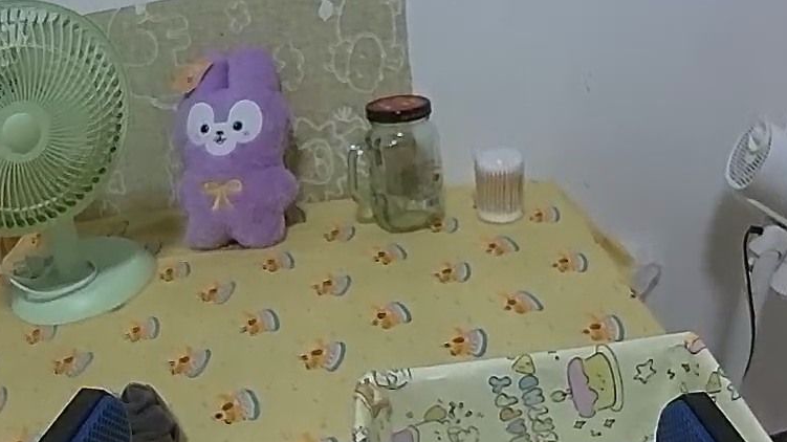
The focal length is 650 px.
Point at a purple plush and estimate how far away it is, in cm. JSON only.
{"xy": [237, 189], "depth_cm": 69.3}
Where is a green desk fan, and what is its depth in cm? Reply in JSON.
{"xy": [16, 104], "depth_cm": 47.0}
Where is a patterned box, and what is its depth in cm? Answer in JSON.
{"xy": [463, 420], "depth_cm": 34.1}
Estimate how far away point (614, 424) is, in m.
0.349
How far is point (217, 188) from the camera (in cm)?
69.3
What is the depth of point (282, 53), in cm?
75.3
